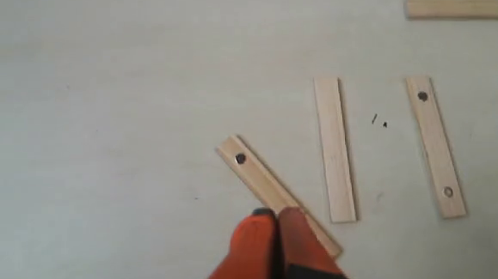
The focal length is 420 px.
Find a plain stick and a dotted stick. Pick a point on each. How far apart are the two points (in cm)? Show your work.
Plain stick: at (335, 149), depth: about 31.1 cm
Dotted stick: at (436, 146), depth: about 31.9 cm
Difference in the image plane: about 7.7 cm
Depth difference = 31.9 - 31.1 = 0.8 cm
Total distance = sqrt(difference in the image plane^2 + depth difference^2) = sqrt(7.7^2 + 0.8^2) = 7.7 cm
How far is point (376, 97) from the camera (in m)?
0.328
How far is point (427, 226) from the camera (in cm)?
30.3
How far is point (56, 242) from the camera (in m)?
0.277
